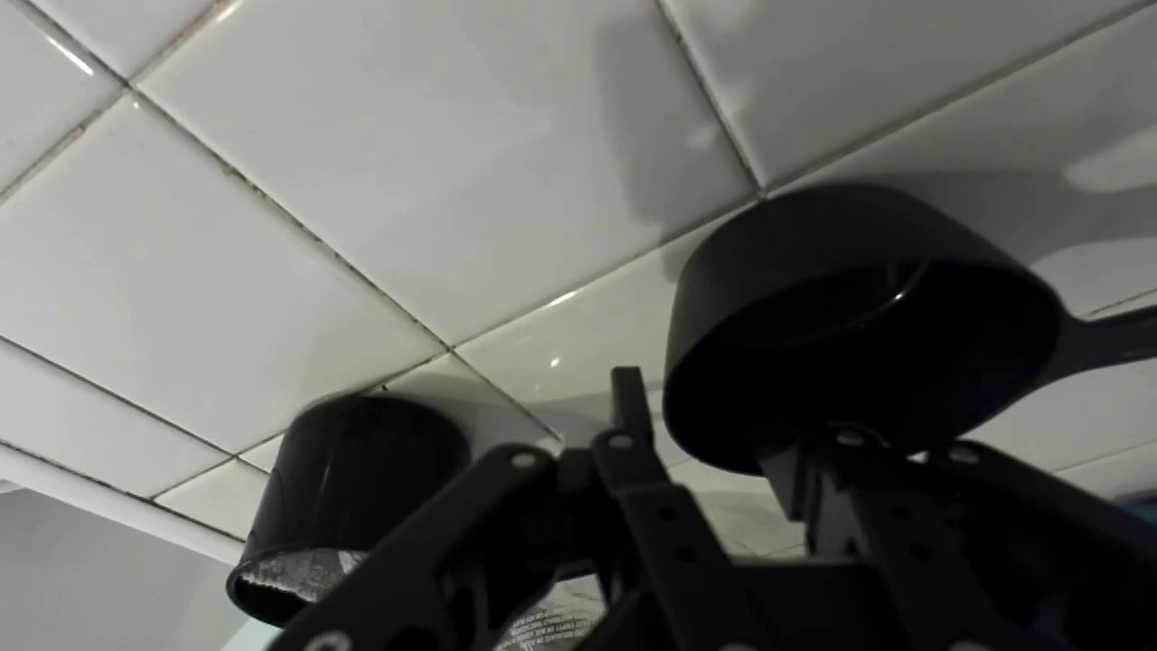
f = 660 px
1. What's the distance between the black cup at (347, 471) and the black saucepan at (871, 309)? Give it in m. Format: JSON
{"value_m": 0.177}
